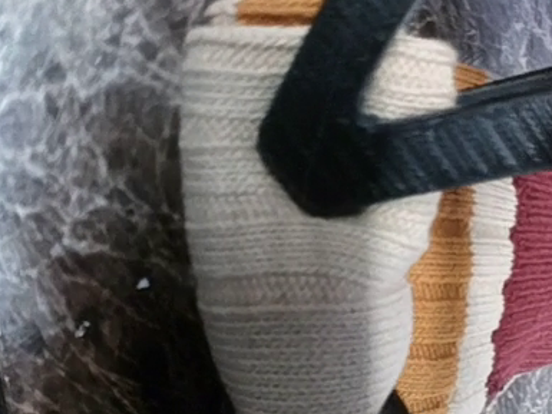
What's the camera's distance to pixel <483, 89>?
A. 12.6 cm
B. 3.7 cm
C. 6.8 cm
C
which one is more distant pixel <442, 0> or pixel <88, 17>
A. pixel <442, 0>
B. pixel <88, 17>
A
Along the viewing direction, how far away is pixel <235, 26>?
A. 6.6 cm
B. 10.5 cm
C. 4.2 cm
A
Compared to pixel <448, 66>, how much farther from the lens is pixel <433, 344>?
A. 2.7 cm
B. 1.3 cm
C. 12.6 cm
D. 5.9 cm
A
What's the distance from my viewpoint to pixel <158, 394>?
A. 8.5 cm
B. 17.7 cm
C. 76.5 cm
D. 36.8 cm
A
